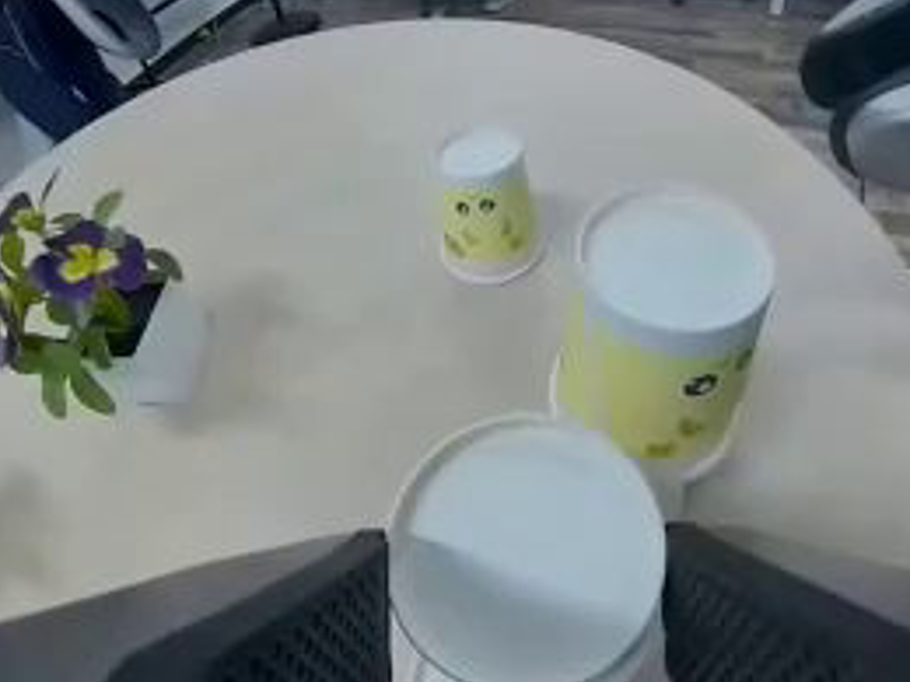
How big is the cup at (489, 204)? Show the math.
Actual size: about 9.6 cm
Endpoints: (486, 127), (493, 281)
Apparent size = sqrt((493 - 486)^2 + (281 - 127)^2) = 154 px
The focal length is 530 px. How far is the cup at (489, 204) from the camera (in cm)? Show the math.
Depth = focal length * actual size / apparent size = 530 * 9.6 / 154 = 33.0 cm
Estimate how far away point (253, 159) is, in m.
0.47
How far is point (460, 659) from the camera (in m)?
0.08
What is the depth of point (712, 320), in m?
0.12
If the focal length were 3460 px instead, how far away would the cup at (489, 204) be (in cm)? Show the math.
Depth = focal length * actual size / apparent size = 3460 * 9.6 / 154 = 215.7 cm
